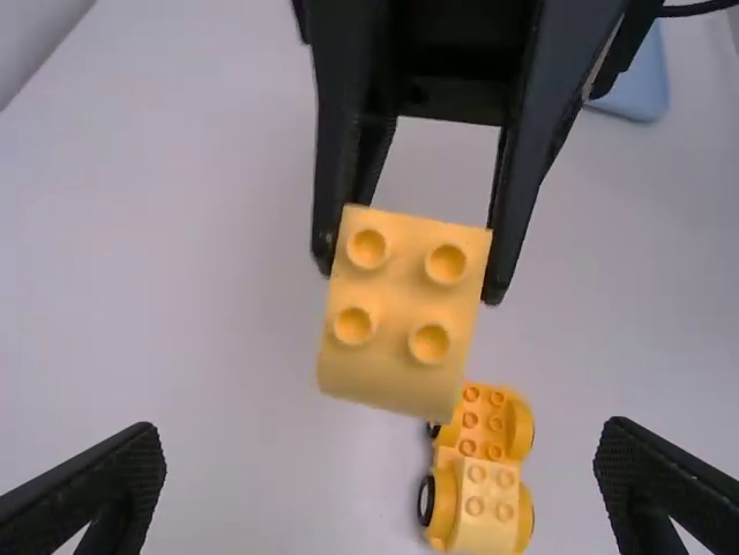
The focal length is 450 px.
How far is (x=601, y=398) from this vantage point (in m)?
0.316

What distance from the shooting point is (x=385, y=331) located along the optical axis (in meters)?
0.095

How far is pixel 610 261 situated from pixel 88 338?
388mm

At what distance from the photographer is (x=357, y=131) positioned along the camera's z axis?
10.1 centimetres

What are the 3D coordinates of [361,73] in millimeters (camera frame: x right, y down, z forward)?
(-4, -46, 100)

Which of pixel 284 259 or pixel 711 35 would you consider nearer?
pixel 284 259

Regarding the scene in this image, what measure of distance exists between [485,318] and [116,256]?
265mm

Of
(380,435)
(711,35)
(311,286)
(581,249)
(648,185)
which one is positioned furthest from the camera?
(711,35)

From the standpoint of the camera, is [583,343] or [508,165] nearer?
[508,165]

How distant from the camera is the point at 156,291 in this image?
30.3cm

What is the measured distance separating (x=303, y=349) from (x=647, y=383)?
0.819 feet

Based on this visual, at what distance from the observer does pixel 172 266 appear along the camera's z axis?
31.3cm

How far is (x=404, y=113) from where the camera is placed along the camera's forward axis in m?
0.156

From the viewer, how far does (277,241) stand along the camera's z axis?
13.11 inches

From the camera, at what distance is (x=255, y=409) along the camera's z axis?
279mm

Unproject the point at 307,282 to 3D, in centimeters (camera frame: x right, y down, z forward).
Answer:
(-5.1, 0.1, 32.2)

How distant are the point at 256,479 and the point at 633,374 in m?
0.271
